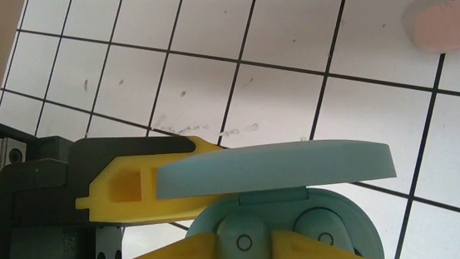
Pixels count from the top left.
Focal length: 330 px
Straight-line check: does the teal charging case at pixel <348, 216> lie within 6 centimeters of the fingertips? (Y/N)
Y

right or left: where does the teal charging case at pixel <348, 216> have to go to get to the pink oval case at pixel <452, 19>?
Right

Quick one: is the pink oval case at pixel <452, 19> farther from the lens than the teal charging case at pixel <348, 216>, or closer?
Farther

